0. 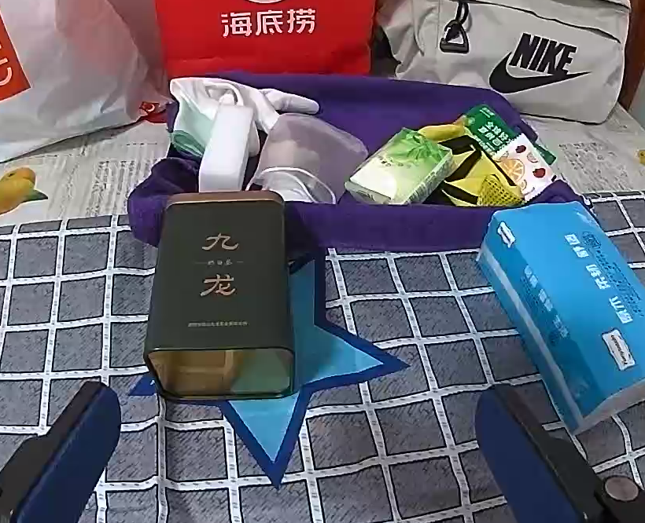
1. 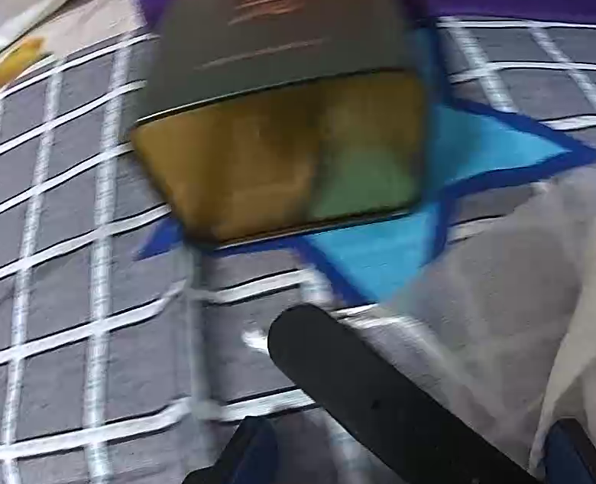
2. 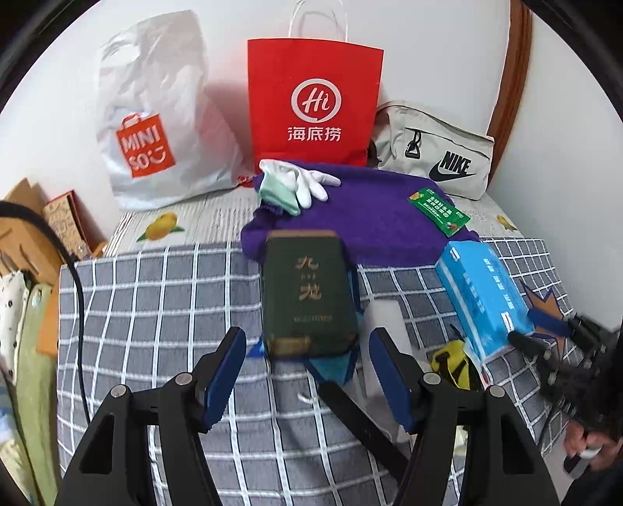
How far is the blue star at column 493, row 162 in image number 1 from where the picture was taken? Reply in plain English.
The z-distance from the camera to the blue star at column 493, row 162 in image number 1 is 155 millimeters.
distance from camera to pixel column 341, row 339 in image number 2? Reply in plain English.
As far as I can tell, pixel column 341, row 339 in image number 2 is 195 millimeters from the camera.
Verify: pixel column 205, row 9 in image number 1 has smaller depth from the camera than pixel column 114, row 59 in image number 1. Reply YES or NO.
YES
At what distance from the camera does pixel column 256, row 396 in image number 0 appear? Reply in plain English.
Along the camera's viewing axis, pixel column 256, row 396 in image number 0 is 286 millimeters out.
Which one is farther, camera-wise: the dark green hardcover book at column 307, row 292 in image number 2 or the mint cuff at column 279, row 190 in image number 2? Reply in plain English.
Of the dark green hardcover book at column 307, row 292 in image number 2 and the mint cuff at column 279, row 190 in image number 2, the one farther from the camera is the mint cuff.
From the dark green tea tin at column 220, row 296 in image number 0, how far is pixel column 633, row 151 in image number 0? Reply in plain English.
Taking depth into account, the dark green tea tin at column 220, row 296 in image number 0 and pixel column 633, row 151 in image number 0 are 554 millimeters apart.
